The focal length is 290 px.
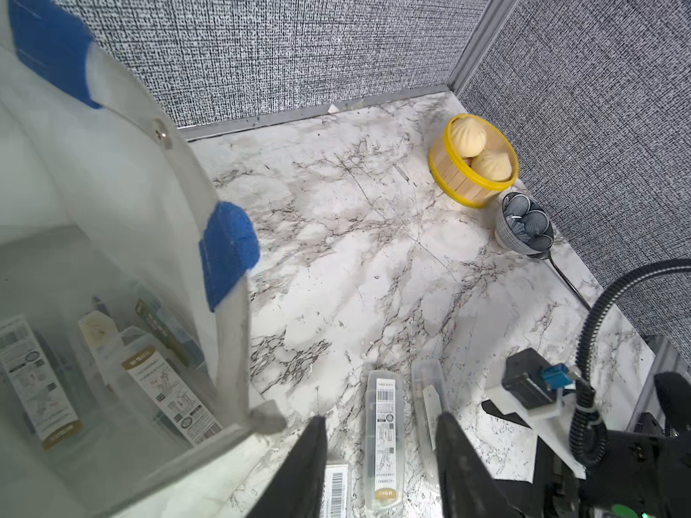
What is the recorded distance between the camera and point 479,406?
1.234ft

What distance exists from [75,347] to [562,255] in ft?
2.45

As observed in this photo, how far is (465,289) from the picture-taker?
1.473 feet

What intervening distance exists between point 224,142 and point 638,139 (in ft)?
2.34

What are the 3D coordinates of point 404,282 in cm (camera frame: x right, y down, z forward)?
(9.0, 3.3, 41.9)

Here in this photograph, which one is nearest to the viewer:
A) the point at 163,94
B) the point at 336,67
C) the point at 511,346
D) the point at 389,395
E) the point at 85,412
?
the point at 85,412

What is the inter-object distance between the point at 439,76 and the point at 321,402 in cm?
71.4

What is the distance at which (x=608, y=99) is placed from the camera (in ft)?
1.64

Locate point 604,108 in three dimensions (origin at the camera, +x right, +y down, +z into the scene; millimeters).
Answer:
(500, -271, 511)

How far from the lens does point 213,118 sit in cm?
46.1

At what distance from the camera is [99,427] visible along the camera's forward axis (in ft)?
0.87

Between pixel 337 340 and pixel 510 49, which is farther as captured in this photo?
pixel 510 49

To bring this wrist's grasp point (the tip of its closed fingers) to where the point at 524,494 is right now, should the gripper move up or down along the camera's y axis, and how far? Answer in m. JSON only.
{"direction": "down", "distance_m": 0.115}

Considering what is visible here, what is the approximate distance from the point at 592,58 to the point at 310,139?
1.790 feet

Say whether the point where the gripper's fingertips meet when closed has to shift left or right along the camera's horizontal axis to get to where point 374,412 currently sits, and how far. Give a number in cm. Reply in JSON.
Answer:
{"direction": "right", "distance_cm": 2.4}

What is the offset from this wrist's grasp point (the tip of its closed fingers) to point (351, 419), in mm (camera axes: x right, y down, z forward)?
(-2, 120, 235)

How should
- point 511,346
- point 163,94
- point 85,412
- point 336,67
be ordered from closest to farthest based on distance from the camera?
1. point 85,412
2. point 163,94
3. point 511,346
4. point 336,67

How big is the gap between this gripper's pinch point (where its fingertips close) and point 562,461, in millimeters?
211

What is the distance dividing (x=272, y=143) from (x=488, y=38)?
0.55 metres

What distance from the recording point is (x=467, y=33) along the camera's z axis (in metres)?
0.62

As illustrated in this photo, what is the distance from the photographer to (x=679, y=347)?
1.734 ft

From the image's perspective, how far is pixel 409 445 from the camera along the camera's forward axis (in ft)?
1.09

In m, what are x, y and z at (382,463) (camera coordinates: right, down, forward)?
(0.041, 0.208, 0.308)

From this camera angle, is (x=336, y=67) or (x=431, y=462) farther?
(x=336, y=67)

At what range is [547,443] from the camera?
202mm

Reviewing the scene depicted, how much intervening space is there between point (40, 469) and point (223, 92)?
0.43 m

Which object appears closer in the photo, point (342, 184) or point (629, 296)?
point (342, 184)
